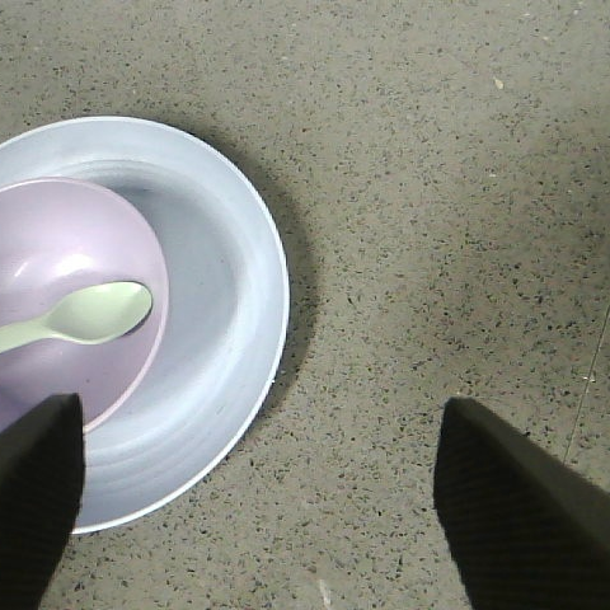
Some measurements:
**Question:** Say the depth of the small pale mint-green plastic spoon seen at (x=97, y=314).
**Answer:** Maybe 33.1 centimetres.

**Question:** Left of the end effector or right of it, where's the small pale mint-green plastic spoon seen at (x=97, y=314)?
**Answer:** I'm going with left.

**Question:** From the fingertips, how far forward (along the gripper axis) is the bowl seen at (x=46, y=238)?
**Answer:** Roughly 23.2 centimetres ahead of the tips.

